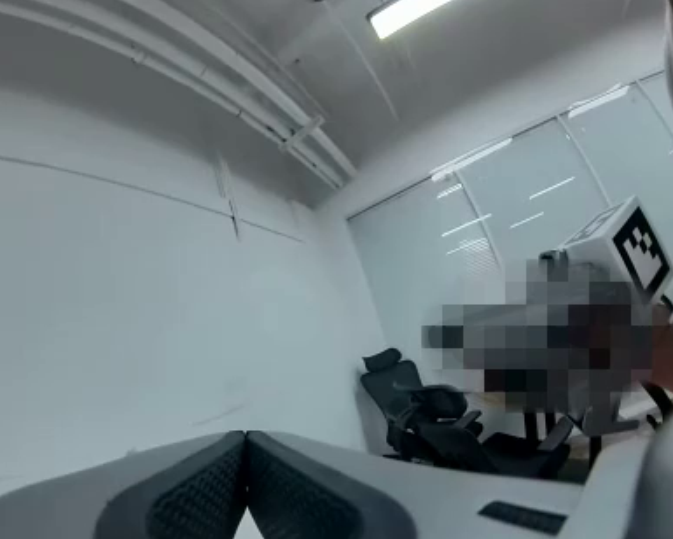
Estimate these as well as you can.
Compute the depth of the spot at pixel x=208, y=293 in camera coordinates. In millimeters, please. The spot at pixel x=208, y=293 sits about 1076 mm away.
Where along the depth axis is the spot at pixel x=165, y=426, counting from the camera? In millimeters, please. I'd say 661 mm.
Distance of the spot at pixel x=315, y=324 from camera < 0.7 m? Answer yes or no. no
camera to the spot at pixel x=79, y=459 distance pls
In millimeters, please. Roughly 379 mm.
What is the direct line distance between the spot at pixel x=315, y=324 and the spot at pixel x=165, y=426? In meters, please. I'd say 1.208 m.
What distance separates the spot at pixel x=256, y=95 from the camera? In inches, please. Roughly 55.1 in from the viewpoint.
